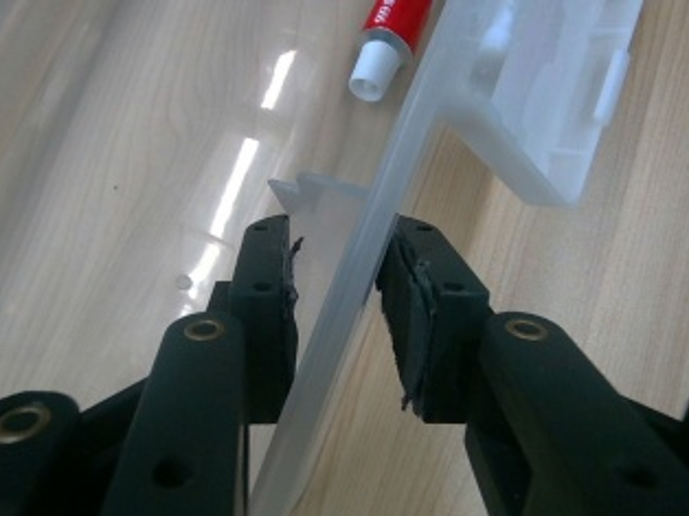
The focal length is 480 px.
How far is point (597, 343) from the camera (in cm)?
15.3
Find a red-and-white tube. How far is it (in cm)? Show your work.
Position in the image: (387, 49)
Edge pixels: (364, 39), (412, 55)
Size in the image = sqrt((412 - 364)^2 + (55 - 39)^2) = 51 px
Actual size ≈ 1.8 cm
Distance = focal length * actual size / size in the image = 480 * 1.8 / 51 = 16.9 cm
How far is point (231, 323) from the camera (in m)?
0.077
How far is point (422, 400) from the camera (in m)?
0.082
